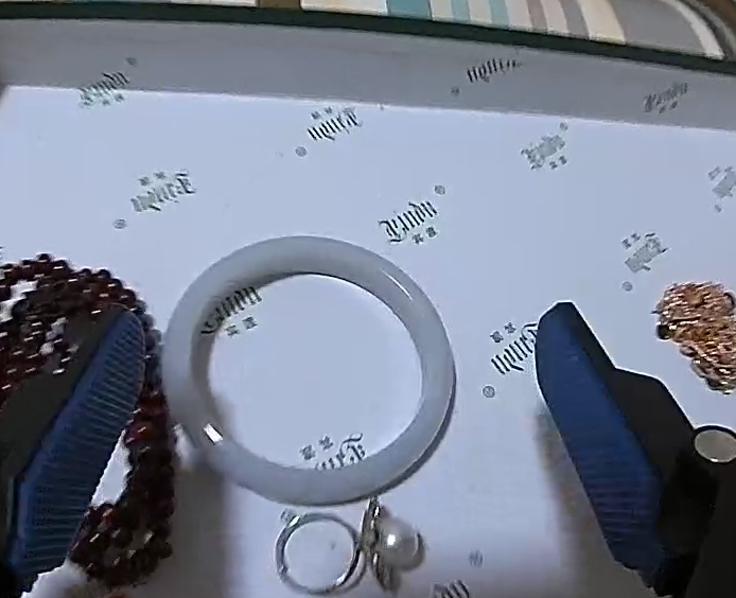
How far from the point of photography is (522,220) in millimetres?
196

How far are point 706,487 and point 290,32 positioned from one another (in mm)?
166

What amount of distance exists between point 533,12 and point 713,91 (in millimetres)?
81

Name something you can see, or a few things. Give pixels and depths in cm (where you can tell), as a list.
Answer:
- pearl ring (348, 547)
- shallow white box lid (555, 91): 21.1 cm
- white jade bangle (311, 385)

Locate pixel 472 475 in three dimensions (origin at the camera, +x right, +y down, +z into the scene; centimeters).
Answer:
(2.5, 4.4, 15.5)

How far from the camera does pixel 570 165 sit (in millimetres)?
210

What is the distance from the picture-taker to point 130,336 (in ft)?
0.36

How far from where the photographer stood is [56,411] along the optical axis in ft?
0.28

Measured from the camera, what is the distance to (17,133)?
0.18m

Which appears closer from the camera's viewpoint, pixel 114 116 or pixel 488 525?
pixel 488 525

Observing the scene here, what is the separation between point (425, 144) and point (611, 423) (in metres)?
0.13

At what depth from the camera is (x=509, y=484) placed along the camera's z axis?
0.15 meters

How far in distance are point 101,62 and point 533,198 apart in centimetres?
14.5

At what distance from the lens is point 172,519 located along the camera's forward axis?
137 millimetres

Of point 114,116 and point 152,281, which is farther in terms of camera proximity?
point 114,116

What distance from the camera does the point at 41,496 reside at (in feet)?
0.24

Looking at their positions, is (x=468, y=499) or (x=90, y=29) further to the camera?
(x=90, y=29)

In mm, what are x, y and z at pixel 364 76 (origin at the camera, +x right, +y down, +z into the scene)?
(-1, -71, 200)
